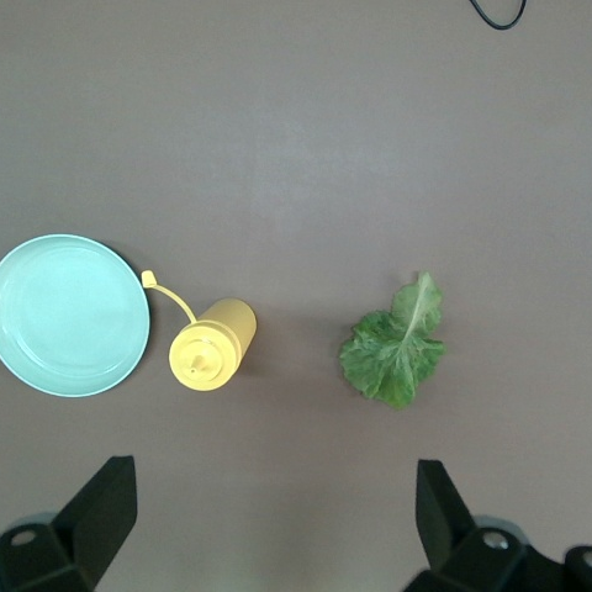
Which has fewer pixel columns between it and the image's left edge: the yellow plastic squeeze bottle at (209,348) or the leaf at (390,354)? The yellow plastic squeeze bottle.
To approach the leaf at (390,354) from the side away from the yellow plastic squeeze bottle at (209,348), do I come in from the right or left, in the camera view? Right.
